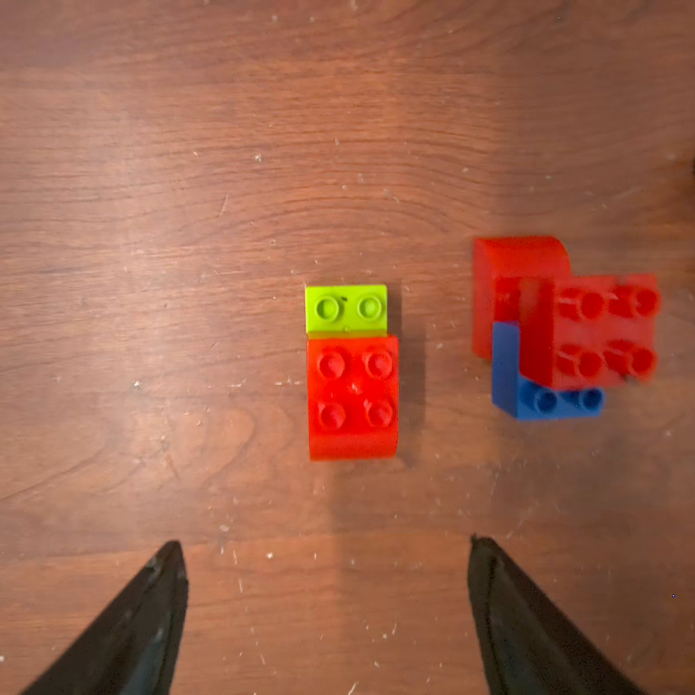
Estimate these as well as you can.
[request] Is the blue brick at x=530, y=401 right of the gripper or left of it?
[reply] Right
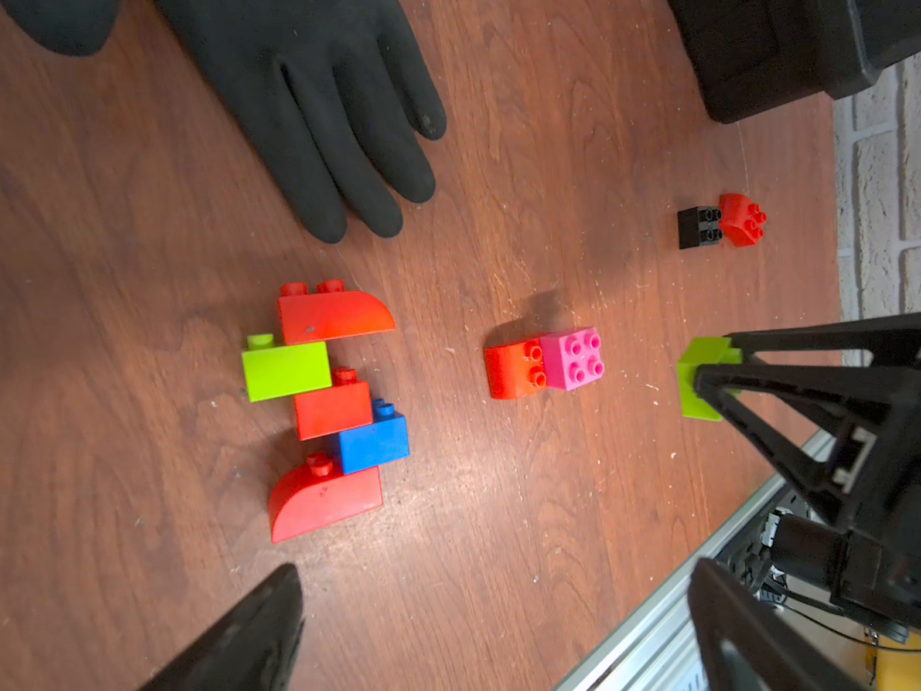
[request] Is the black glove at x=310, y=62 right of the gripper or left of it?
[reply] Left
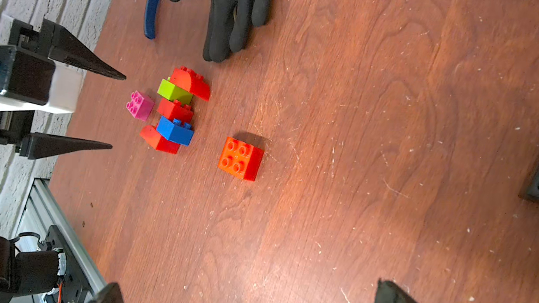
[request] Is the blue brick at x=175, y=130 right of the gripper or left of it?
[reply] Left
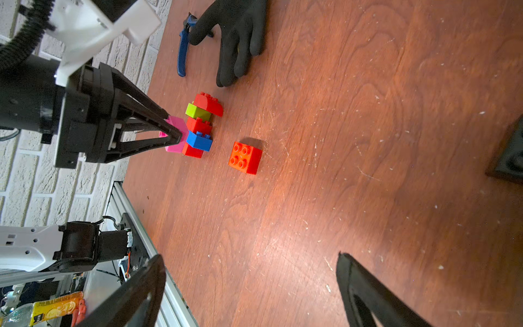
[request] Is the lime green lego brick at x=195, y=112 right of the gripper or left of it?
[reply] Left
